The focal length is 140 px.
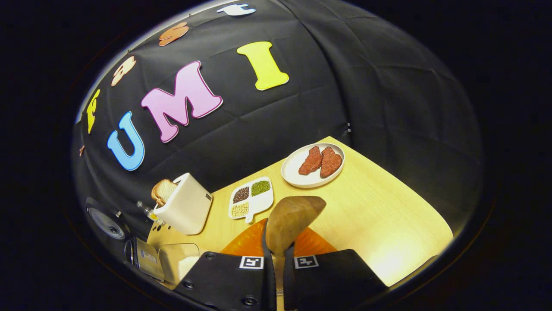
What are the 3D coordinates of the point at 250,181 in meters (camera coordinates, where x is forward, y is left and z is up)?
(0.496, 0.097, -0.094)

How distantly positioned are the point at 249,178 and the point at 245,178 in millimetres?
24

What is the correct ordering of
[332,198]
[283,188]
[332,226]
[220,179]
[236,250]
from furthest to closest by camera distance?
1. [220,179]
2. [283,188]
3. [332,198]
4. [332,226]
5. [236,250]

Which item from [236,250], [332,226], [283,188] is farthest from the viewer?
[283,188]

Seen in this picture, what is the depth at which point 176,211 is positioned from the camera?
29.9 cm

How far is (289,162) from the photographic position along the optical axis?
1.514 ft

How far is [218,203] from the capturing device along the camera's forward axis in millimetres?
462

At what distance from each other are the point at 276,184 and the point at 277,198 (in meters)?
0.067

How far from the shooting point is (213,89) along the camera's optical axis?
0.461 metres

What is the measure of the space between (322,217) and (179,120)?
650 mm

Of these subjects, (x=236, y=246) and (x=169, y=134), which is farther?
(x=169, y=134)

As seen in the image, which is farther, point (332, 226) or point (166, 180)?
point (166, 180)

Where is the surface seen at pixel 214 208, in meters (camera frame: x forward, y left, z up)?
(0.445, 0.235, -0.212)

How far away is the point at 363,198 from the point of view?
23.4cm

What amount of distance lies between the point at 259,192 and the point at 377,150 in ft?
2.255

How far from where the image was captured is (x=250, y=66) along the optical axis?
459 mm

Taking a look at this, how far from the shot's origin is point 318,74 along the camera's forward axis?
543 mm

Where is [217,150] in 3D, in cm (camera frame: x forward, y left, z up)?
(57.3, 26.7, 3.9)

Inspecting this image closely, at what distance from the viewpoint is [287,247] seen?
82 mm

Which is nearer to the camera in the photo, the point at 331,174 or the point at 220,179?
the point at 331,174

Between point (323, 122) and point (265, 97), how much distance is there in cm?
32.0

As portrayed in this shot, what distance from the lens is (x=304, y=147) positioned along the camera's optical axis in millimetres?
475

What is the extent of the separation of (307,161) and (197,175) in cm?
52.0
